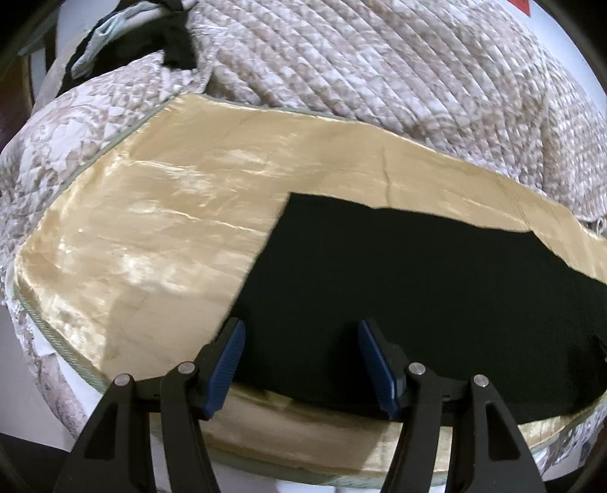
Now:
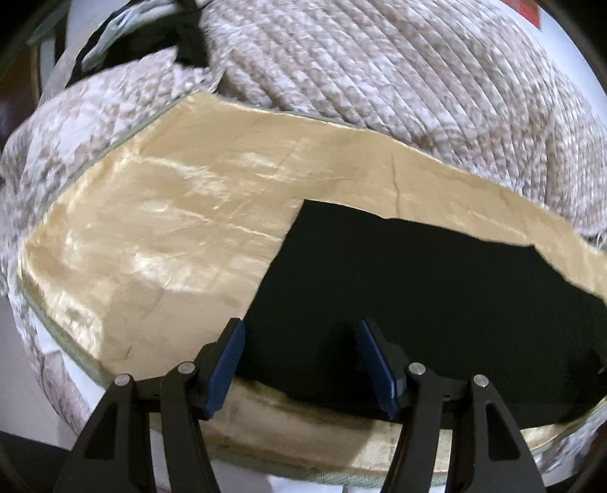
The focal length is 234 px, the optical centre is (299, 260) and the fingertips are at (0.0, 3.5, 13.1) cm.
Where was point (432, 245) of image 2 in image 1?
[424, 233]
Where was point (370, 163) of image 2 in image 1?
[360, 154]
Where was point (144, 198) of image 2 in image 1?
[133, 200]
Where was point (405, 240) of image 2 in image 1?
[395, 229]
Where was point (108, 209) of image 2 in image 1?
[99, 213]
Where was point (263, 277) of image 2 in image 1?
[248, 272]
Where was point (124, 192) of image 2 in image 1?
[114, 196]
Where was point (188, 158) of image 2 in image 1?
[177, 159]
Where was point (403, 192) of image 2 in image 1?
[394, 181]
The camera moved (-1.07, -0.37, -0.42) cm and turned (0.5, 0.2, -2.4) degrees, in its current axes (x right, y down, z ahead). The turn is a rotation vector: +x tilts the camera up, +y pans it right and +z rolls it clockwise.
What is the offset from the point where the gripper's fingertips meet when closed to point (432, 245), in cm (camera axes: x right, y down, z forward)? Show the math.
Match in image 1: (424, 233)
Lens distortion: too large to triangulate
Depth: about 18.3 cm
Right of the camera: about 11.7 cm
Down from the camera: about -1.3 cm
From the fingertips = (right, down, depth) - fingertips = (11.7, -1.3, 18.3) - (0.0, 3.5, 13.1) = (11.7, -4.8, 5.2) cm
Is that point where the fingertips would close? no
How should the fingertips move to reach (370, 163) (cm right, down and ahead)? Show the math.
Match in image 1: (360, 154)
Lens distortion: too large to triangulate
Depth: about 28.9 cm
Right of the camera: about 9.6 cm
Down from the camera: about -13.3 cm
From the fingertips = (right, down, depth) - fingertips = (9.6, -13.3, 28.9) - (0.0, 3.5, 13.1) = (9.6, -16.8, 15.8) cm
Is that point where the fingertips would close? no
